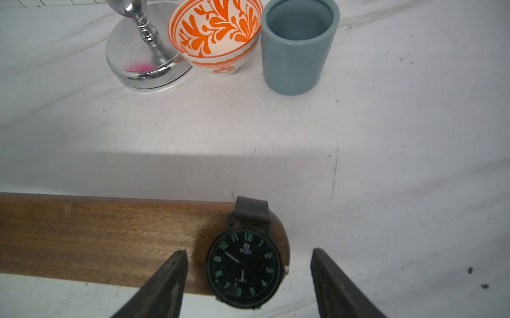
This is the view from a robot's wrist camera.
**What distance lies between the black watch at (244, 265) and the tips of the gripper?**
I estimate 0.3 centimetres.

